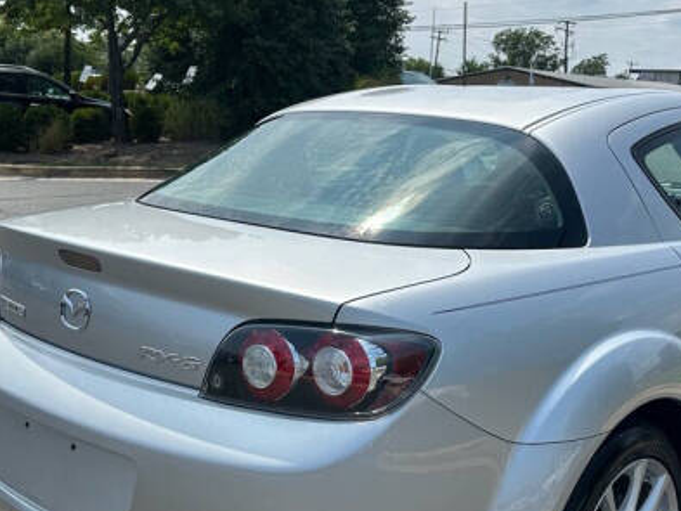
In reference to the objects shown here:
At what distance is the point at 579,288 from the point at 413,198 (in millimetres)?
525

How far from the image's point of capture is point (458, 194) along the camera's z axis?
260 cm

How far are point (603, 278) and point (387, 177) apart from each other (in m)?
0.68

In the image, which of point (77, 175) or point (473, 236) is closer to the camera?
point (473, 236)

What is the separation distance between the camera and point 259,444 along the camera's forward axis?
6.47ft

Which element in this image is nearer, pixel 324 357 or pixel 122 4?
pixel 324 357

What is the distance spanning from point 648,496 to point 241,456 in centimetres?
122

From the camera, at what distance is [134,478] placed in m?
2.11

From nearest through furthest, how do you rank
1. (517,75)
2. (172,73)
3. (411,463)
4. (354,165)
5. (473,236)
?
(411,463) → (473,236) → (354,165) → (172,73) → (517,75)

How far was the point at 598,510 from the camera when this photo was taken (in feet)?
7.84

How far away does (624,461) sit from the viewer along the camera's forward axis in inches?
93.8

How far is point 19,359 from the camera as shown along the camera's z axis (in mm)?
2505

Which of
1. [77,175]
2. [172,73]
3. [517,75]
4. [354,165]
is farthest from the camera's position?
[517,75]

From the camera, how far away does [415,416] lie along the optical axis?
1.97m

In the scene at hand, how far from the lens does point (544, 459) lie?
7.04 ft

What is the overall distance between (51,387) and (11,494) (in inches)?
12.3

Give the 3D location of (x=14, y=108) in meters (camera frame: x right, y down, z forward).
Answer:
(-6.12, -2.77, 18.45)

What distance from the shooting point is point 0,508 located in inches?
97.8

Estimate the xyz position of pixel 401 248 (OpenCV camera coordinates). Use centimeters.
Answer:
(15, -2, 240)

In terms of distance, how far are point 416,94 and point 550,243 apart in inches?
44.3

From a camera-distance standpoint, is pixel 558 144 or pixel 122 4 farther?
pixel 122 4

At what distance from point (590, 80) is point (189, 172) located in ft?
144

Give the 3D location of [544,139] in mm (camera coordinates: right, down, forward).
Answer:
(583, -330, 2736)
